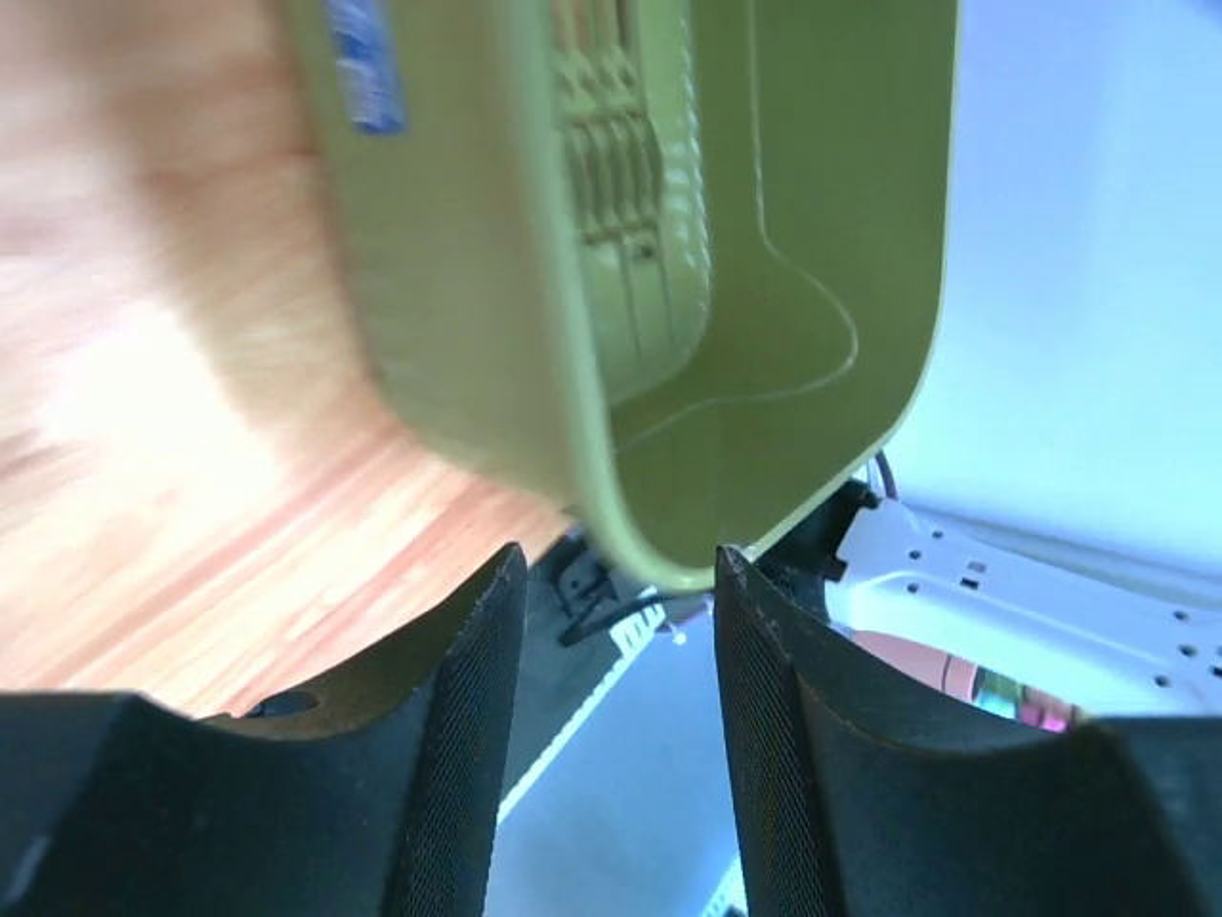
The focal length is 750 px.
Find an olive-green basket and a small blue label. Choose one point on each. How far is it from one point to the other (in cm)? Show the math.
Olive-green basket: at (642, 228), depth: about 42.9 cm
Small blue label: at (367, 62), depth: about 23.5 cm
Offset across the image: about 9.3 cm
Depth offset = 42.9 - 23.5 = 19.4 cm
Total distance = sqrt(offset across the image^2 + depth offset^2) = sqrt(9.3^2 + 19.4^2) = 21.5 cm
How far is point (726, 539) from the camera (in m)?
0.30
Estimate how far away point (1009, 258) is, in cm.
56.8
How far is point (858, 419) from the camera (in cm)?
38.4
